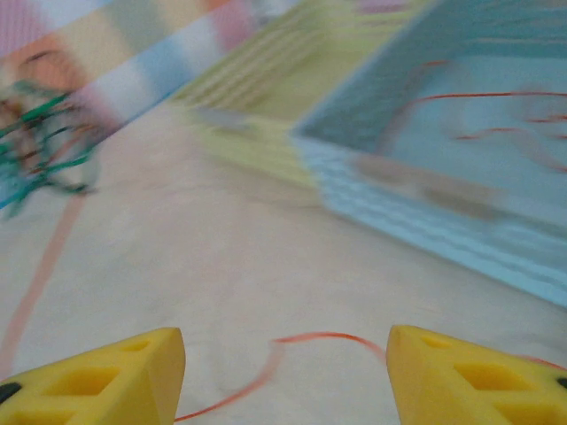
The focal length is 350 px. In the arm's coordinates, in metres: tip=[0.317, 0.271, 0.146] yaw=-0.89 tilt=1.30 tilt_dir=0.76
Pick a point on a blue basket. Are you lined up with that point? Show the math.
Blue basket: at (510, 239)
Where the gripper would land, going straight down: below the image
Gap right in the image ≈ 0.100 m
Gap up in the image ≈ 0.077 m
Image right, in the arm's axes = (cos(yaw), sin(yaw)) = (cos(-0.89), sin(-0.89)) = (0.629, -0.777)
Image up, in the arm's axes = (-sin(yaw), cos(yaw)) = (0.777, 0.629)
Move = gap right · image right + gap up · image up = 0.100 · (0.629, -0.777) + 0.077 · (0.777, 0.629) = (0.123, -0.029) m
Target = tip + move = (0.317, 0.271) + (0.123, -0.029) = (0.440, 0.242) m
Distance to move = √(0.123² + (-0.029)²) = 0.126 m
Lined up (within 0.02 m)? 0.126 ≥ 0.02, so no
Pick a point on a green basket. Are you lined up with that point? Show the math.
Green basket: at (223, 101)
Where the gripper would land, going straight down: below the image
Gap right in the image ≈ -0.099 m
Gap up in the image ≈ 0.375 m
Image right, in the arm's axes = (cos(yaw), sin(yaw)) = (cos(-0.89), sin(-0.89)) = (0.629, -0.777)
Image up, in the arm's axes = (-sin(yaw), cos(yaw)) = (0.777, 0.629)
Move = gap right · image right + gap up · image up = -0.099 · (0.629, -0.777) + 0.375 · (0.777, 0.629) = (0.229, 0.313) m
Target = tip + move = (0.317, 0.271) + (0.229, 0.313) = (0.546, 0.584) m
Distance to move = √(0.229² + 0.313²) = 0.388 m
Lined up (within 0.02 m)? 0.388 ≥ 0.02, so no
